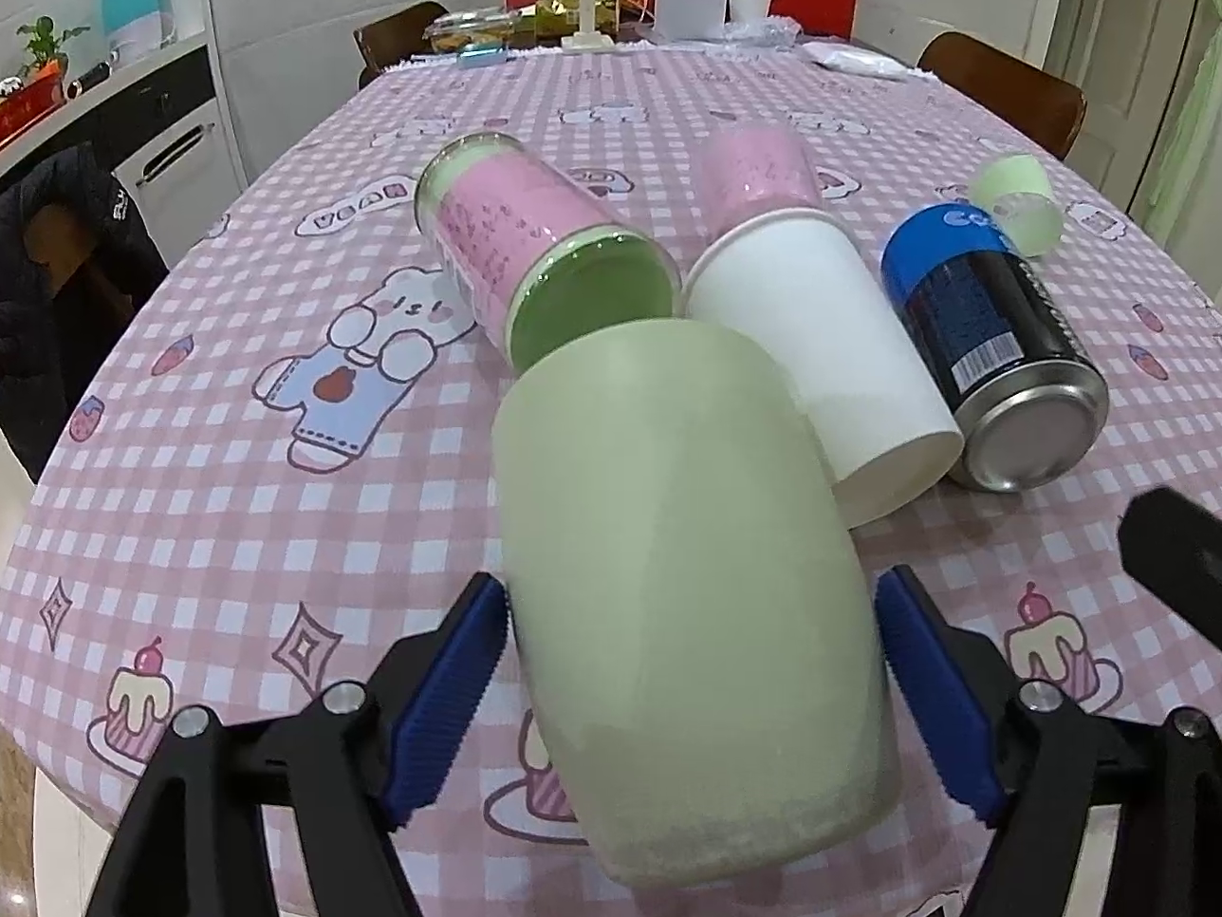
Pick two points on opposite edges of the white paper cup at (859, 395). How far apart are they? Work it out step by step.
Actual size ≈ 10.5 cm
Edge pixels: (732, 230), (930, 487)
Size in pixels = sqrt((930 - 732)^2 + (487 - 230)^2) = 324 px
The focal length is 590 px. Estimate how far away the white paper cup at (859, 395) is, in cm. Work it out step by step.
Distance = focal length * actual size / size in pixels = 590 * 10.5 / 324 = 19.1 cm
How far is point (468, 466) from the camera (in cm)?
19.5
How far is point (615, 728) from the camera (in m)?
0.087
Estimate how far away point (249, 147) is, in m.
1.081
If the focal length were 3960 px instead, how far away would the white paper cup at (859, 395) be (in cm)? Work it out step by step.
Distance = focal length * actual size / size in pixels = 3960 * 10.5 / 324 = 128.3 cm
